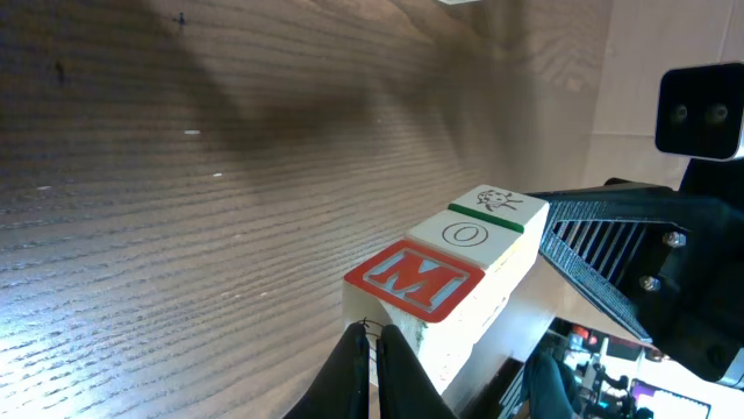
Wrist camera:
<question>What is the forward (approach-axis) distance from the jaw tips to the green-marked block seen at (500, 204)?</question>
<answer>Approximately 2.2 inches.</answer>
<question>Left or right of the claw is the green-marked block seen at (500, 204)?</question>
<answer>My answer: right.</answer>
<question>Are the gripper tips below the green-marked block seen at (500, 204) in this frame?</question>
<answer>Yes.</answer>
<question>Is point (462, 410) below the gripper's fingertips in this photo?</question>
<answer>Yes.</answer>
